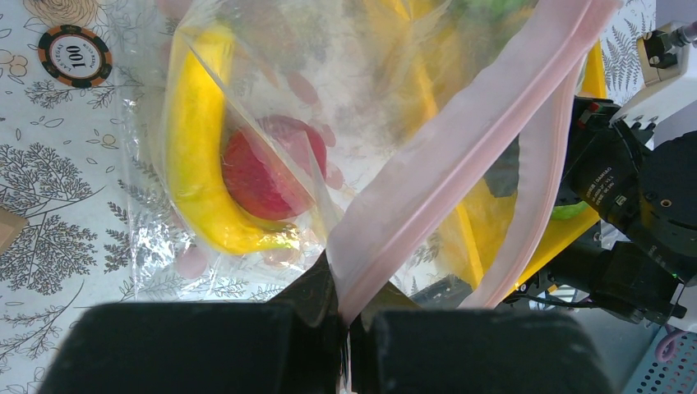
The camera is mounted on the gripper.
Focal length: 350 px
Find the depth of the point at (148, 189). (in centimeters) Return JSON. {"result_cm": 27.0}
Please determine how far apart the point at (118, 296) and the point at (148, 189) are. (in centimeters) Return JSON. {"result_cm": 8.7}
What's the camera's distance to the point at (653, 19) (centimeters)? Return JSON. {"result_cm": 52.7}
Range to the point at (118, 296) (centimeters)? Return JSON. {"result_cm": 27.2}
